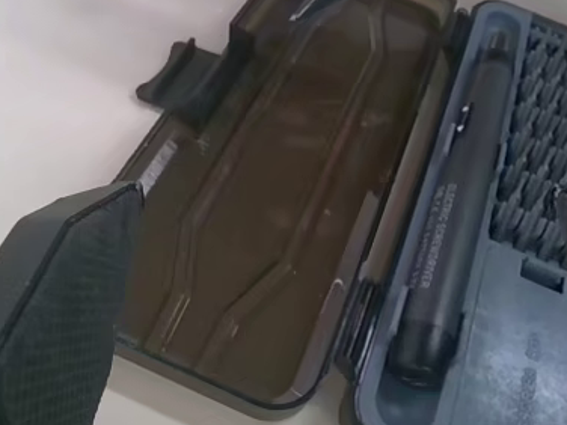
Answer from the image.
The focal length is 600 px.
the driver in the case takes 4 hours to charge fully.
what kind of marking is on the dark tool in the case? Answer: it has light-coloured printed lettering running along its barrel.
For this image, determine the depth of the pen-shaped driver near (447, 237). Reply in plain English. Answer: The distance between the lens and the pen-shaped driver near (447, 237) is 18.1 cm.
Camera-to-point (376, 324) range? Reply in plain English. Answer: Along the camera's viewing axis, point (376, 324) is 17.0 cm out.
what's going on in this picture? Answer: an open plastic case with a dark electric screwdriver and rows of small slots sits on a pale surface, with a dark gripper finger at the left.
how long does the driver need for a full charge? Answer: it needs 4 hours for a full charge.
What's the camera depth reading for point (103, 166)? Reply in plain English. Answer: The camera is separated from point (103, 166) by 19.4 cm.
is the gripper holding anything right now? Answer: nothing that can be seen
